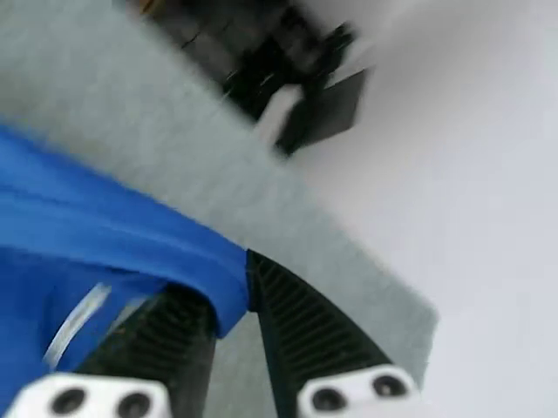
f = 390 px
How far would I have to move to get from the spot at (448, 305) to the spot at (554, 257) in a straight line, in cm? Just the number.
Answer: 13.7
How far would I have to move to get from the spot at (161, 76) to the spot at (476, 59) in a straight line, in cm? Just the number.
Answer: 59.1
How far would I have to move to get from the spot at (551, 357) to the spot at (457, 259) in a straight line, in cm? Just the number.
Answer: 15.8
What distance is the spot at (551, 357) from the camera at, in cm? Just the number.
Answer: 42.8
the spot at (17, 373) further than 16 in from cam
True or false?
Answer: False
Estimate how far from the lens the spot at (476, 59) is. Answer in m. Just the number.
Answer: 0.706
